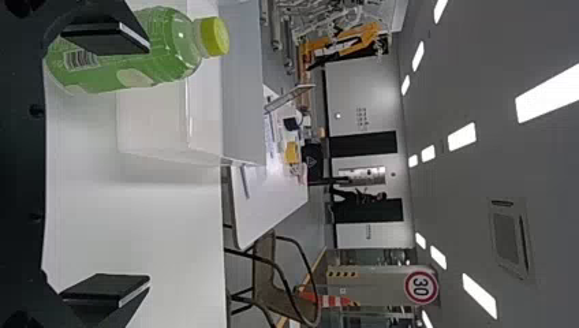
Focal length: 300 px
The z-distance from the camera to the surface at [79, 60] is 0.8 feet.
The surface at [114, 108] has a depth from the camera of 1.1 feet.
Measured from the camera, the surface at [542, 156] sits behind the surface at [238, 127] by 7.0 feet.
